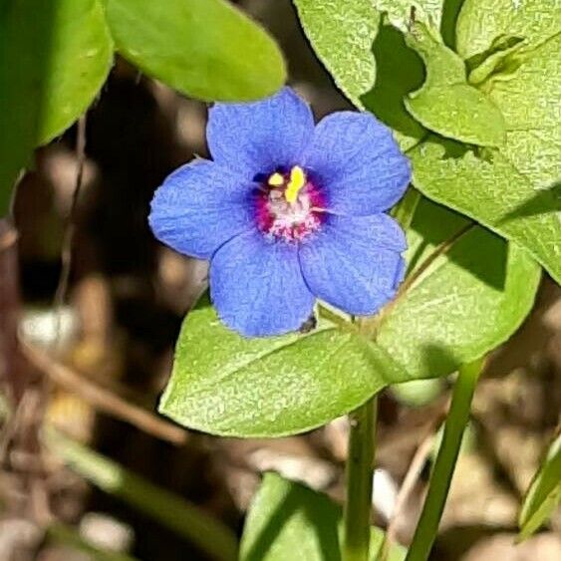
Between the surface at (361, 190) and the plant stem at (146, 496), the more distant from the lens is the plant stem at (146, 496).
Straight-line distance, the plant stem at (146, 496) to the surface at (395, 316): 2 cm.
Of the surface at (25, 97) and the surface at (34, 371), the one nearer the lens is the surface at (25, 97).
Looking through the camera, the surface at (395, 316) is about 9 cm away.
distance from the surface at (34, 371) to the surface at (25, 97) is roughly 3 cm
